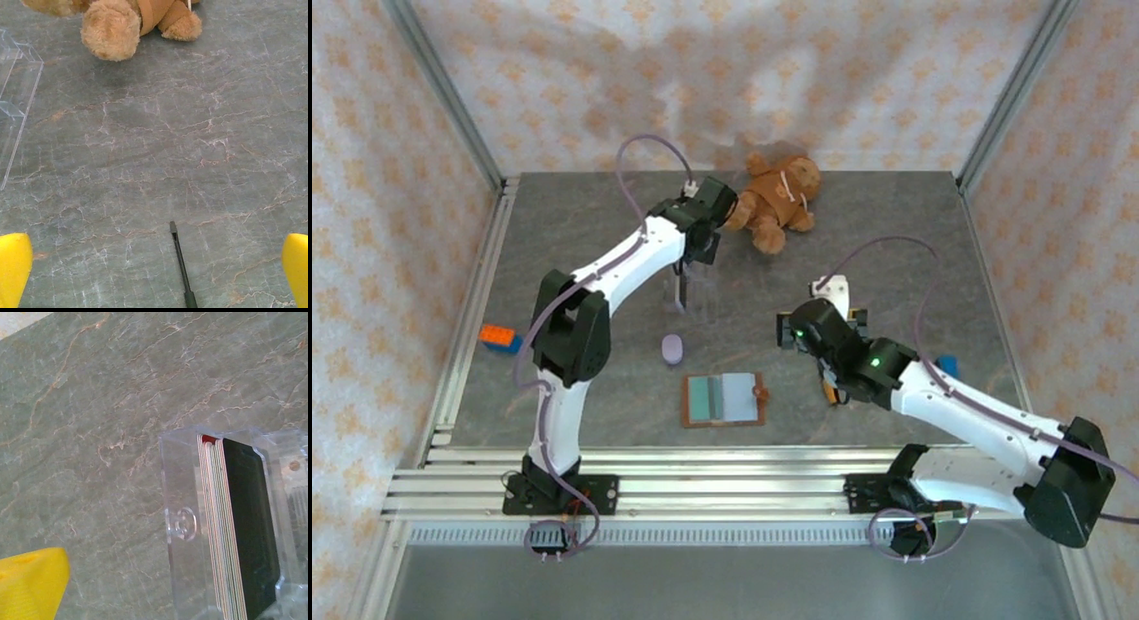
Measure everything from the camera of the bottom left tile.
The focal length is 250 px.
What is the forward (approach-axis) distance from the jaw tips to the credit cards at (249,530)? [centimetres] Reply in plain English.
3.1 centimeters in the pointing direction.
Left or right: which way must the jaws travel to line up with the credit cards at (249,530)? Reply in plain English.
Going by the photo, right.
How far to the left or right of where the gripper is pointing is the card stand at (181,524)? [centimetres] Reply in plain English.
Maybe 0.6 centimeters to the left.
